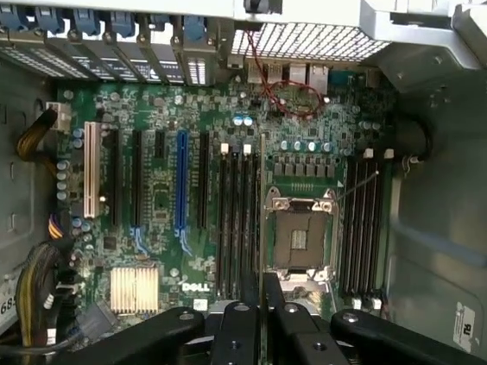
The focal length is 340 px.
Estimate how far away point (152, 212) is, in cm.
32.3
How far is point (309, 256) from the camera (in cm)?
33.7
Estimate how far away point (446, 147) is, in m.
0.267
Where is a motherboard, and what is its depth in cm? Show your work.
Location: (193, 189)
Edge pixels: (58, 206), (341, 195)
Apparent size = sqrt((341 - 58)^2 + (206 - 195)^2) = 283 px
Actual size: about 27.1 cm
Depth = focal length * actual size / apparent size = 340 * 27.1 / 283 = 32.6 cm
